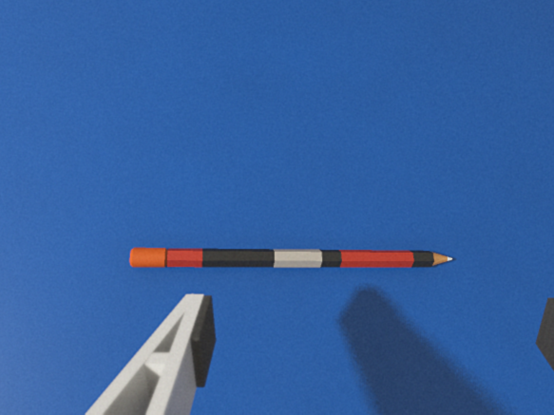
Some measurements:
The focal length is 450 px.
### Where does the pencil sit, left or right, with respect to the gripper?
Left, as far as I can tell.

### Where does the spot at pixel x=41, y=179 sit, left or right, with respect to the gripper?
Left, as far as I can tell.

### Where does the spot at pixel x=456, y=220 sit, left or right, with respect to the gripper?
Right, as far as I can tell.

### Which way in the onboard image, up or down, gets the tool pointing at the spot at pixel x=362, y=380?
The gripper should go down.

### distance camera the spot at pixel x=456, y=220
Roughly 8.9 inches from the viewpoint.

